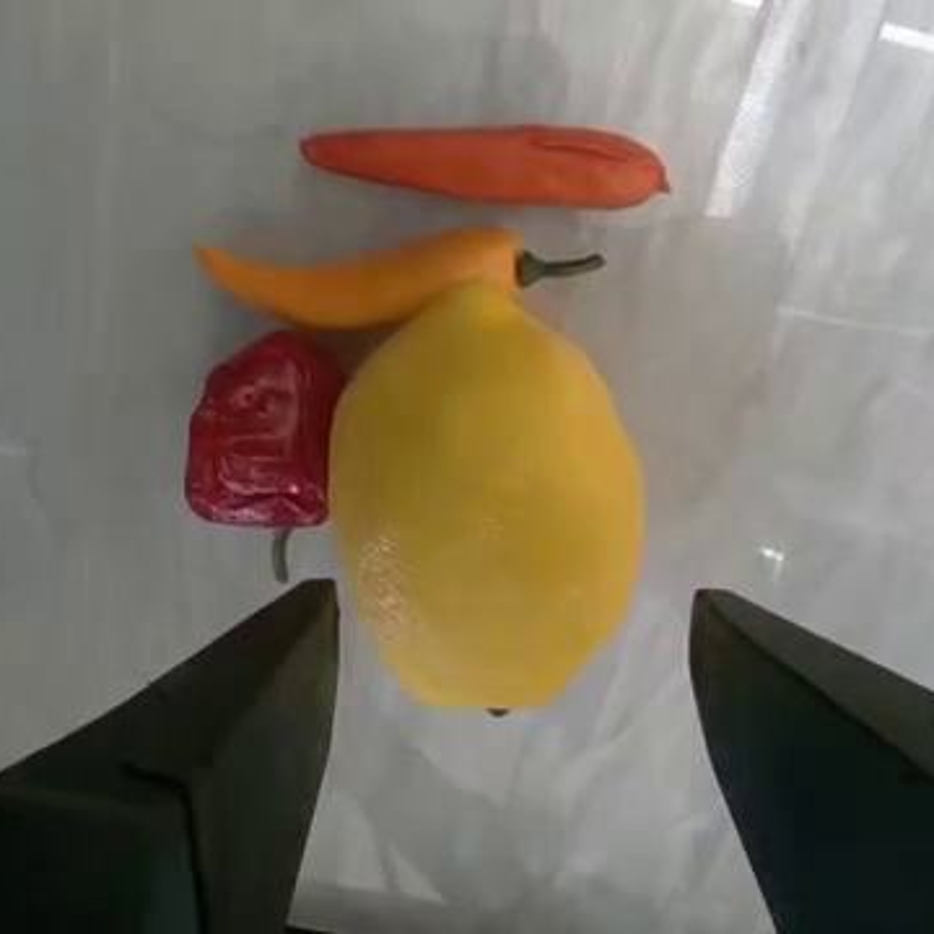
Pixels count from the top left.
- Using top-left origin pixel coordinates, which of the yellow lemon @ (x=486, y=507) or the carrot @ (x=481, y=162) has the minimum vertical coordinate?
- The carrot.
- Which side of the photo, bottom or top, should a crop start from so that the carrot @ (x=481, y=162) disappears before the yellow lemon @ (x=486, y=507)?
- Top.
